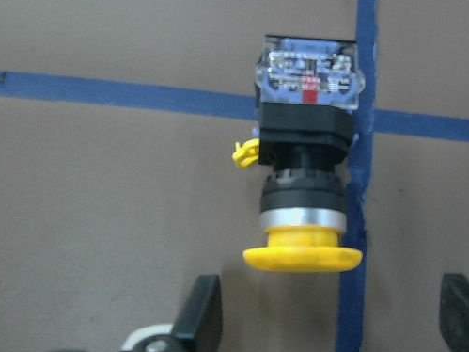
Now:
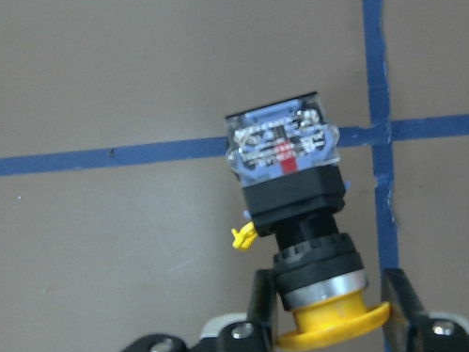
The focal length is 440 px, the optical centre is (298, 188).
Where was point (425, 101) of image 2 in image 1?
[414, 95]
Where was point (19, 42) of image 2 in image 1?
out of view
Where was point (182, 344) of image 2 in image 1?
on the gripper
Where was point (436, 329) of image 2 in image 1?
on the gripper
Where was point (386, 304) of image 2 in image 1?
on the gripper
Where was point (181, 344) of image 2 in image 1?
on the gripper
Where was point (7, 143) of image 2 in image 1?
out of view
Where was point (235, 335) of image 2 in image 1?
on the gripper
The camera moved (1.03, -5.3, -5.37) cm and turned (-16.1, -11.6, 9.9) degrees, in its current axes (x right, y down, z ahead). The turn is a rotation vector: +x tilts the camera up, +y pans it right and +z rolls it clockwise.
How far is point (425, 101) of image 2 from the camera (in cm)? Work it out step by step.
Same point in image 1: (414, 95)
Lens distortion: small
Without the rotation = (414, 95) rotated by (16.1, 11.6, -9.9) degrees = (503, -93)
Parallax in y = -93 - 101 = -194 px
Pixels from centre = -93 - 188 = -281 px
Depth = (focal length × move down - pixels from centre × move ahead) / parallax = (440 × (-5.3) - (-281) × (-5.37)) / (-194) = (-2332 - 1508.97) / (-194) = -3840.97 / (-194) = 19.8 cm
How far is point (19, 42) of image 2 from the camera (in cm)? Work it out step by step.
Same point in image 1: out of view, so can't triangulate
Estimated depth ≈ 21.8 cm
